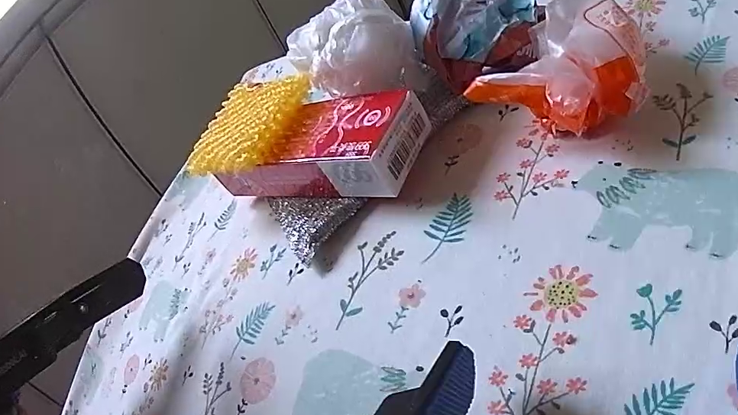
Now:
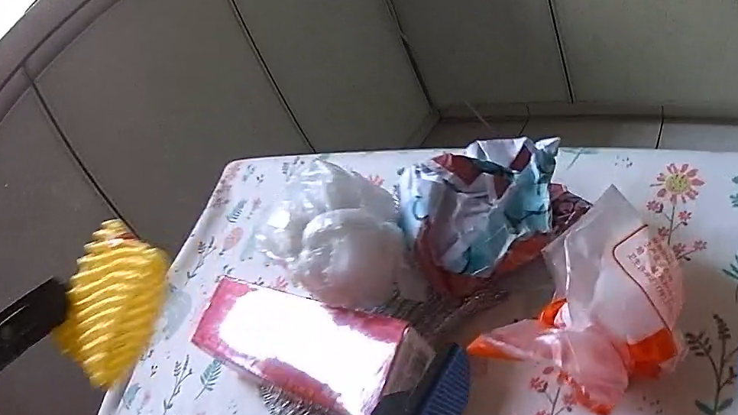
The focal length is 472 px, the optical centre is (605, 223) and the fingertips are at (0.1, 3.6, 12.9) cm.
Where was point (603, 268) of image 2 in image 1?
[576, 24]
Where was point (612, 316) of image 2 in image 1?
[582, 45]
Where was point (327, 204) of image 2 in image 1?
[351, 9]
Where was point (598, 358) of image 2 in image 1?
[571, 80]
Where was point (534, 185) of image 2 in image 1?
out of view
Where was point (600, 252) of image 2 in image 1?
[574, 15]
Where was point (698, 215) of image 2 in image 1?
[662, 24]
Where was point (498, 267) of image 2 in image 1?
[492, 51]
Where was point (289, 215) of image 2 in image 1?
[317, 24]
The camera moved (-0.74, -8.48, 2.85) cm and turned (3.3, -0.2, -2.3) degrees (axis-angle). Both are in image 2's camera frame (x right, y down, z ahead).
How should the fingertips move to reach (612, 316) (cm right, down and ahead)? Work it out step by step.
In image 1: (582, 45)
Lens distortion: small
With the camera's turn undone = (582, 45) rotated by (-3.3, 0.2, 2.3) degrees = (591, 75)
Parallax in y = 75 - 316 = -241 px
Pixels from centre = 75 - 223 = -148 px
Depth = (focal length * move down - pixels from centre * move ahead) / parallax = (472 * (-8.48) - (-148) * 2.85) / (-241) = (-4002.56 - (-421.8)) / (-241) = -3580.76 / (-241) = 14.9 cm
Right of the camera = (x - centre x) * depth / focal length = (612 - 605) * 14.9 / 472 = 0.2 cm
Down from the camera = (y - centre y) * depth / focal length = (316 - 223) * 14.9 / 472 = 2.9 cm
Offset = (right, down, depth) - fingertips = (0.2, 2.9, 14.9) - (0.1, 3.6, 12.9) = (0.1, -0.7, 2.0) cm
Between the fingers? no
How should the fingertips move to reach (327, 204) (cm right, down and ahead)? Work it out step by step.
In image 1: (351, 9)
Lens distortion: too large to triangulate
Estimated depth ~ 15.7 cm
Right of the camera ~ -10.6 cm
Down from the camera ~ -0.7 cm
Offset = (right, down, depth) - fingertips = (-10.6, -0.7, 15.7) - (0.1, 3.6, 12.9) = (-10.7, -4.3, 2.8) cm
Between the fingers? no
